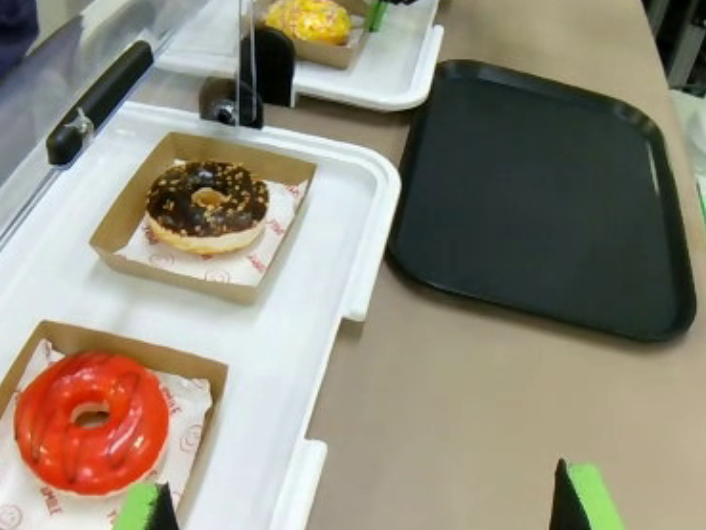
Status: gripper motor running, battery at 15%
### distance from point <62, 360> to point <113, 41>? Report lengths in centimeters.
19.2

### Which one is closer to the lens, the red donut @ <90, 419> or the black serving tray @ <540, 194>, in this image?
red donut

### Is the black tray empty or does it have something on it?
The black tray is empty.

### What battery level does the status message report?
The status message reports a battery level of 15%.

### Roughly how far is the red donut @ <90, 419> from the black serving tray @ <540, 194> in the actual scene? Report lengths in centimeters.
42.7

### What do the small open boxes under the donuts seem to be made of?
Brown cardboard or paperboard

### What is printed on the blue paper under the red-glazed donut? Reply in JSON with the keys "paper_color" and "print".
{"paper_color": "white, not blue", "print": "red smiley faces and words such as SMILE"}

